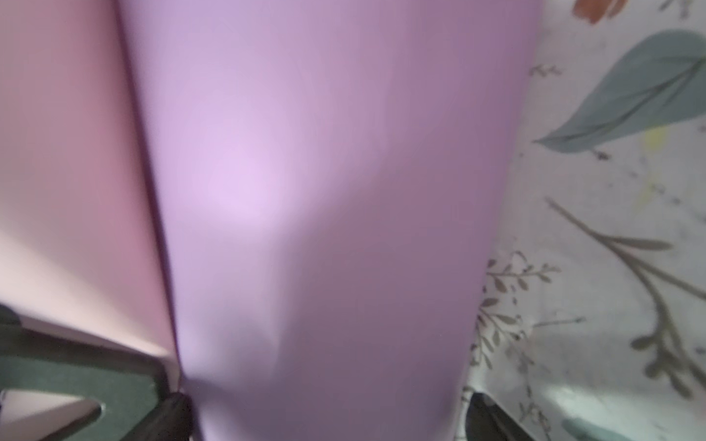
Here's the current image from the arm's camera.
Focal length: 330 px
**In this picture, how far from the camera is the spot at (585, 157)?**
Roughly 8.8 centimetres from the viewpoint.

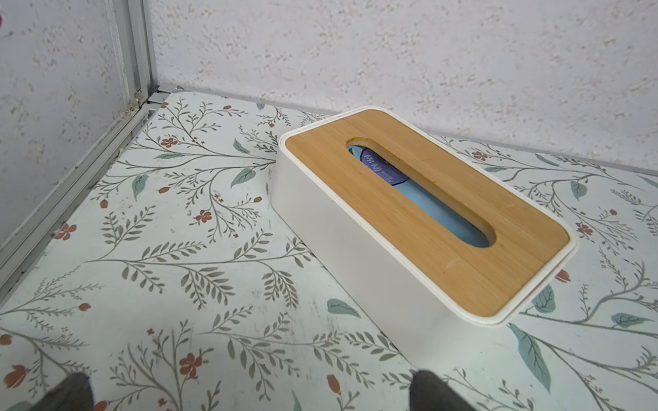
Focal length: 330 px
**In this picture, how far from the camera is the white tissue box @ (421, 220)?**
Roughly 21.5 centimetres from the viewpoint.

